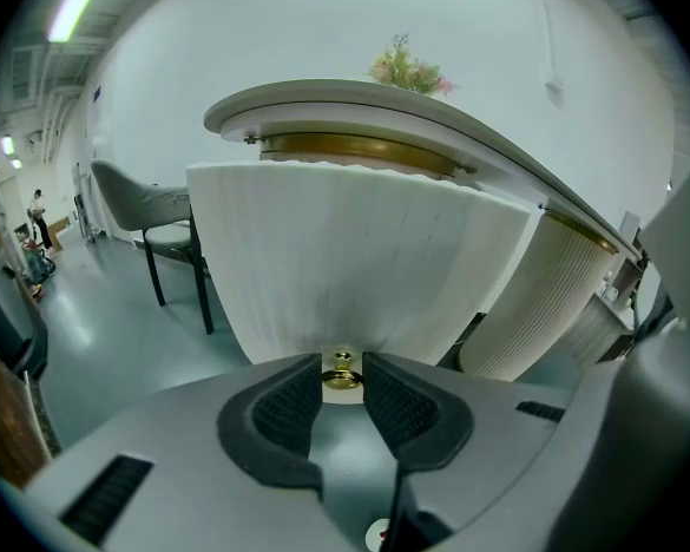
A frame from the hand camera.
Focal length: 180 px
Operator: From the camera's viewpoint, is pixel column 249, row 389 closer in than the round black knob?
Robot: The camera can't see the round black knob from here.
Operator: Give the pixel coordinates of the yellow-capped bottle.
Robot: I'd need a view that shows the yellow-capped bottle, and this one doesn't.
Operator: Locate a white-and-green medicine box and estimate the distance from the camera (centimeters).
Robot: I can't spot any white-and-green medicine box.
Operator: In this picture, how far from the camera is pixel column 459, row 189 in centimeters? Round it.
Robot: 7 centimetres
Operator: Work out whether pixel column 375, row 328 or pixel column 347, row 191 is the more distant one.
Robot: pixel column 375, row 328
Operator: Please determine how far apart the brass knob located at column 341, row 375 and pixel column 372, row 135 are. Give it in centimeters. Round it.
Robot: 22 centimetres
